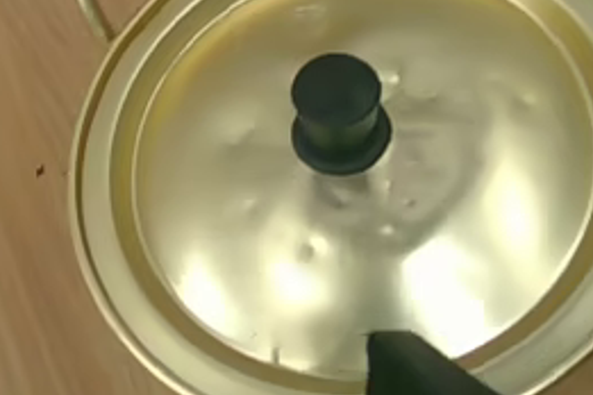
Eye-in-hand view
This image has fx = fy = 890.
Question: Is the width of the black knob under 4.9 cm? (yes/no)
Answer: yes

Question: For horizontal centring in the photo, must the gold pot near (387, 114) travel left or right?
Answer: left

